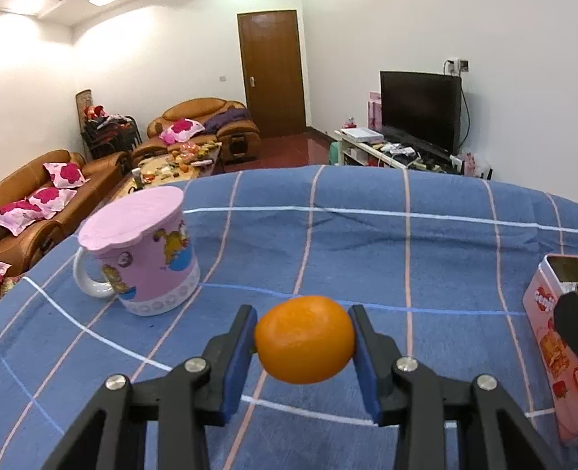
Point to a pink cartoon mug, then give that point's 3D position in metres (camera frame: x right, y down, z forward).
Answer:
(147,255), at (-0.106, 0.014, 0.187)

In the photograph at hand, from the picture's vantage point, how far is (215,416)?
61mm

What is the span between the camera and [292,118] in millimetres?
4115

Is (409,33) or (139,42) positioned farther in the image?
(139,42)

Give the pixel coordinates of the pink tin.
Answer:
(549, 331)

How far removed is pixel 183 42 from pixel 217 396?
14.548 feet

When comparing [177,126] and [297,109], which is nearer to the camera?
[177,126]

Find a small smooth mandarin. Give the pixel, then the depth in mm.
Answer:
[304, 340], 91 mm

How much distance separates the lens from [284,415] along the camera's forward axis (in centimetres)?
13.4

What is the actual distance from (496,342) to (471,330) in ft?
0.078

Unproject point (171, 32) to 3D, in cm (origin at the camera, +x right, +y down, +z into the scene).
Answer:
(-175.6, -297.3, 294.8)

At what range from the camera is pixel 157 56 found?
121.18 inches

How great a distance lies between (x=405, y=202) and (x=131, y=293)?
25.3 cm

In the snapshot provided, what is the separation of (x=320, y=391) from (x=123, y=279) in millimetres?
166

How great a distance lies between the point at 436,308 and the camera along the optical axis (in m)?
0.186

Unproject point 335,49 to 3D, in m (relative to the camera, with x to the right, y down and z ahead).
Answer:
(0.515, -2.160, 2.637)

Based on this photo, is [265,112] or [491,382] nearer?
[491,382]

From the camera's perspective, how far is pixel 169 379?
0.067 meters

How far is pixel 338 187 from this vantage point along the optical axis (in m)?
0.262

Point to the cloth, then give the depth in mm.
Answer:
(399,259), 225 mm

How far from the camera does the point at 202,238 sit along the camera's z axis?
0.292 meters
